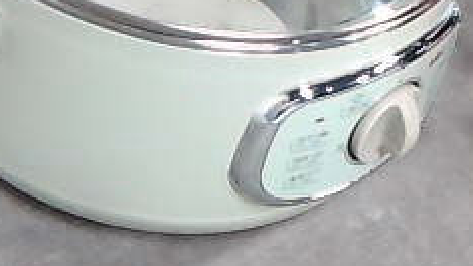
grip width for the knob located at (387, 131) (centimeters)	3.5
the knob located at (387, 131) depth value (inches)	14.8
